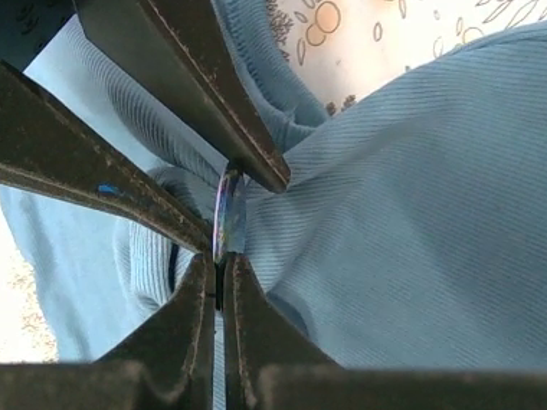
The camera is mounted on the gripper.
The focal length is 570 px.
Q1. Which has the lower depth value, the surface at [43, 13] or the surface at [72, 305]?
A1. The surface at [43, 13] is closer.

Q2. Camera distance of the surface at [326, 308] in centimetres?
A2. Roughly 21.7 centimetres.

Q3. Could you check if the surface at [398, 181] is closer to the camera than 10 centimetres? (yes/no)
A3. no

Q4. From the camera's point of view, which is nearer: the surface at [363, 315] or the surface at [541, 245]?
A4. The surface at [541, 245] is nearer the lens.

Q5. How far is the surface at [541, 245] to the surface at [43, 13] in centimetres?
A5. Estimated: 15.7 centimetres.

